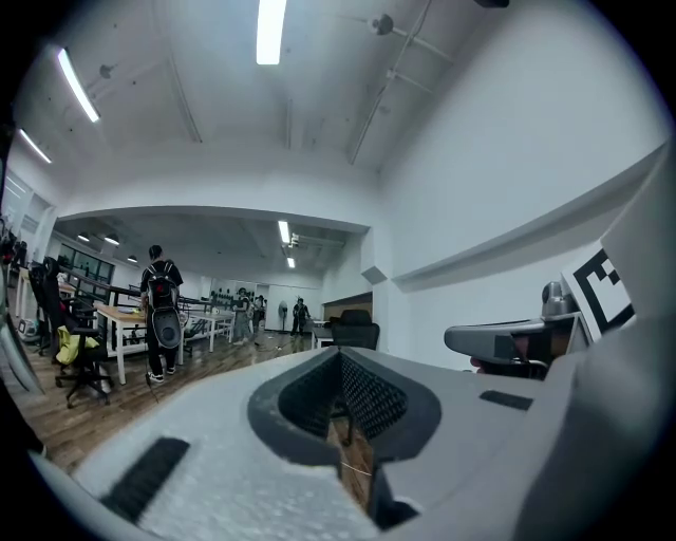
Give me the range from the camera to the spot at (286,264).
approx. 18.2 feet

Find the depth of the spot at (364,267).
approx. 6.3 feet

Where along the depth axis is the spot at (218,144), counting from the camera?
approx. 5.5 feet

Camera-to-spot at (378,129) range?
approx. 5.1 feet

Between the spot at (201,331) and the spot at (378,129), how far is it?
approx. 18.3 feet

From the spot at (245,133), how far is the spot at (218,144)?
approx. 1.5 feet

